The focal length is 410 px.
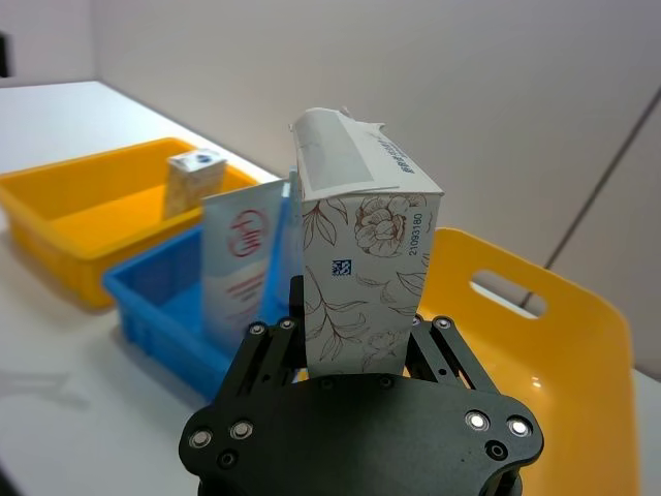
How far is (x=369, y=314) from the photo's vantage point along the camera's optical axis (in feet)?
0.406

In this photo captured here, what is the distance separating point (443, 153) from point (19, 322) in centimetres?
47.7

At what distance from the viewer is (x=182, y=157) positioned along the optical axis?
447 millimetres

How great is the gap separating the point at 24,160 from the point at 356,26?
19.45 inches

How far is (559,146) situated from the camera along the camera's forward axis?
1.367 feet

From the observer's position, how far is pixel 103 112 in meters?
0.730

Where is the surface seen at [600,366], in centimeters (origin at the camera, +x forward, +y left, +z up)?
(33.2, -22.2, -10.0)

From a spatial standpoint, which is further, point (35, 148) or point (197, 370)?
point (35, 148)

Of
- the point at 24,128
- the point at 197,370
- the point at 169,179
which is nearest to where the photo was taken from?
the point at 197,370

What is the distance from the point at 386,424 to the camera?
0.107 metres

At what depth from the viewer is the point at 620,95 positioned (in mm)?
373

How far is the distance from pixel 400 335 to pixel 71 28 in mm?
983

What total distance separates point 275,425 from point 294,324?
45 mm

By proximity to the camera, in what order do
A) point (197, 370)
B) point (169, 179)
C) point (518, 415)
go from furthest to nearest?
point (169, 179) > point (197, 370) > point (518, 415)

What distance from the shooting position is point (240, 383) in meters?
0.130

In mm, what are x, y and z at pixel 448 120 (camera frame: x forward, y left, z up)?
(470, -135, 145)

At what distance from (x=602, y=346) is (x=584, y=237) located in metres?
0.157

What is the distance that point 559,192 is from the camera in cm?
43.9

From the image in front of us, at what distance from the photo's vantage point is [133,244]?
14.91 inches

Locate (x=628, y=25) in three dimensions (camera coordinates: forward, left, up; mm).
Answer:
(351, -258, 192)

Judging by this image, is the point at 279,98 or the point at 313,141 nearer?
the point at 313,141

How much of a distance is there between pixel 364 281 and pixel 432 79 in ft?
1.347
